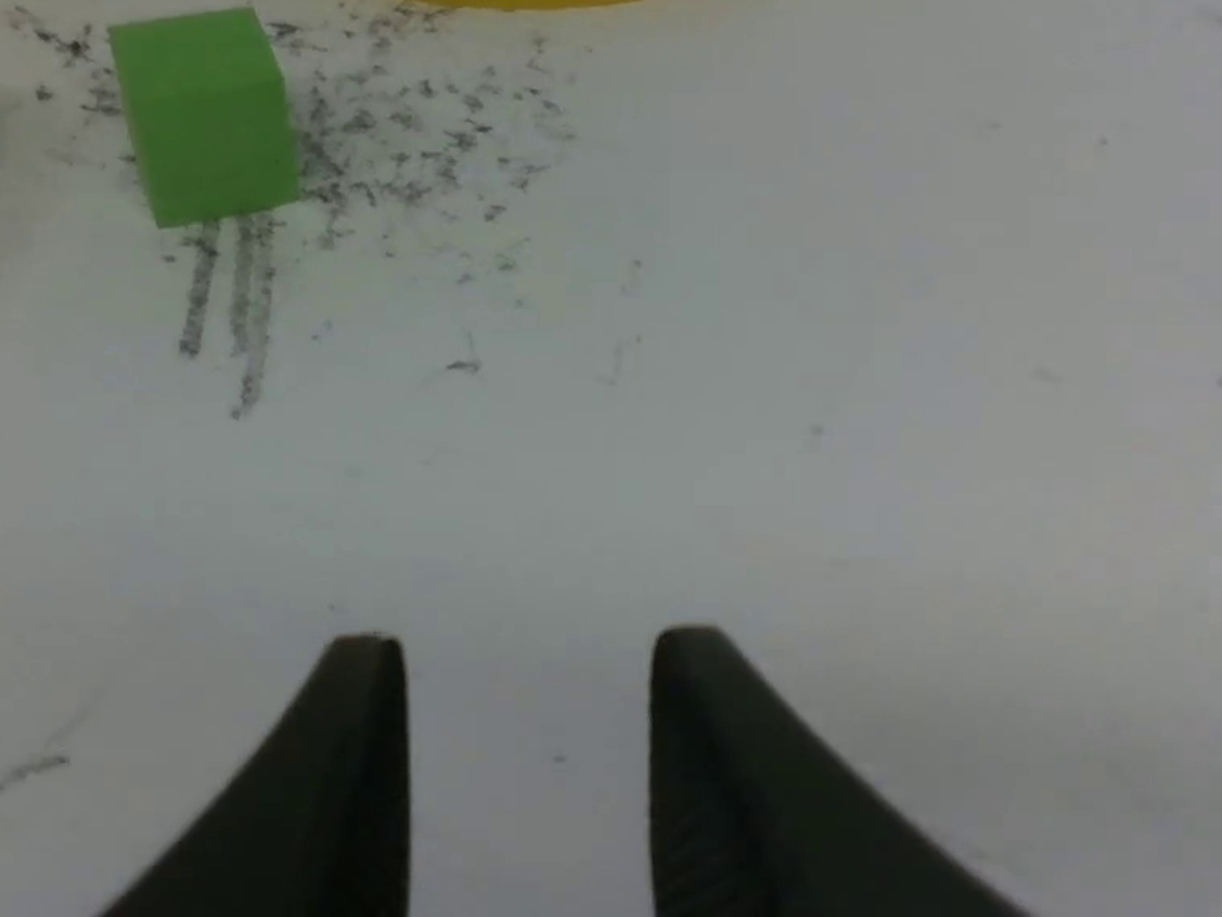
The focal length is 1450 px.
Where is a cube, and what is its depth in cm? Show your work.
Position in the image: (198, 69)
Edge pixels: (188, 15), (227, 216)
Size in the image = sqrt((227 - 188)^2 + (216 - 15)^2) = 205 px
True size: about 4.8 cm
Distance from the camera = focal length * true size / size in the image = 1450 * 4.8 / 205 = 34.0 cm
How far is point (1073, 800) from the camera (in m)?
0.234
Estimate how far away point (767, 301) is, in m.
0.323
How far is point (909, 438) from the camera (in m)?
0.292
